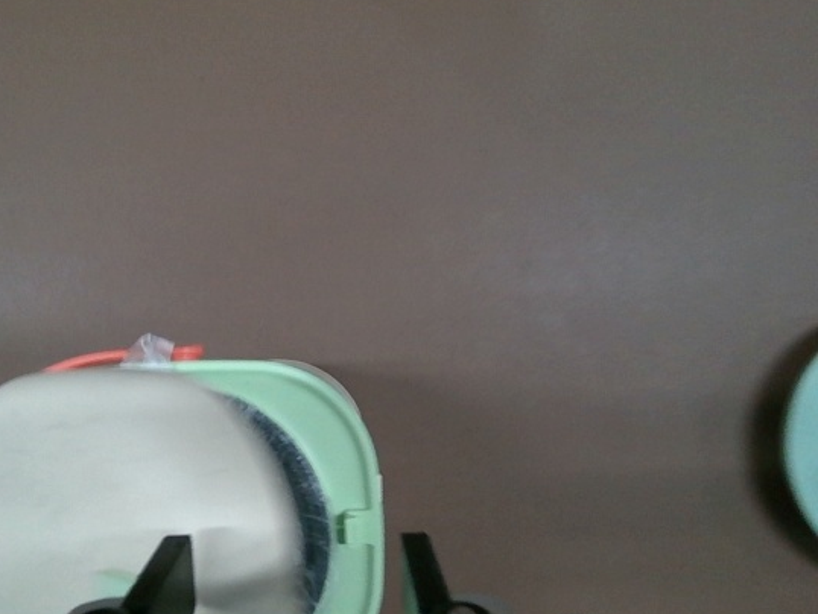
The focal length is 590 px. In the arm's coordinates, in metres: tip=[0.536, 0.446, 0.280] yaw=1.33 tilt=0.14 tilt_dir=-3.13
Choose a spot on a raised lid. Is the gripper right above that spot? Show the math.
Raised lid: at (96, 479)
Spot straight below the gripper: (325, 470)
Error right in the picture: about -0.064 m
Error up in the picture: about 0.013 m
Picture right, in the arm's axes = (cos(yaw), sin(yaw)) = (cos(1.33), sin(1.33)) = (0.238, 0.971)
Picture up, in the arm's axes = (-sin(yaw), cos(yaw)) = (-0.971, 0.238)
Move = error right * picture right + error up * picture up = -0.064 * (0.238, 0.971) + 0.013 * (-0.971, 0.238) = (-0.028, -0.059) m
New position = tip + move = (0.536, 0.446) + (-0.028, -0.059) = (0.508, 0.387) m
Distance to move = sqrt((-0.028)^2 + (-0.059)^2) = 0.065 m
Lined up (within 0.02 m)? 0.065 >= 0.02, so no
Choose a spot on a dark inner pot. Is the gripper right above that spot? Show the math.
Dark inner pot: at (306, 512)
Spot straight below the gripper: (325, 470)
Error right in the picture: about -0.008 m
Error up in the picture: about -0.018 m
Picture right, in the arm's axes = (cos(yaw), sin(yaw)) = (cos(1.33), sin(1.33)) = (0.238, 0.971)
Picture up, in the arm's axes = (-sin(yaw), cos(yaw)) = (-0.971, 0.238)
Move = error right * picture right + error up * picture up = -0.008 * (0.238, 0.971) + (-0.018) * (-0.971, 0.238) = (0.016, -0.012) m
New position = tip + move = (0.536, 0.446) + (0.016, -0.012) = (0.552, 0.434) m
Distance to move = sqrt(0.016^2 + (-0.012)^2) = 0.02000 m
Lined up (within 0.02 m)? 0.02000 >= 0.02, so no
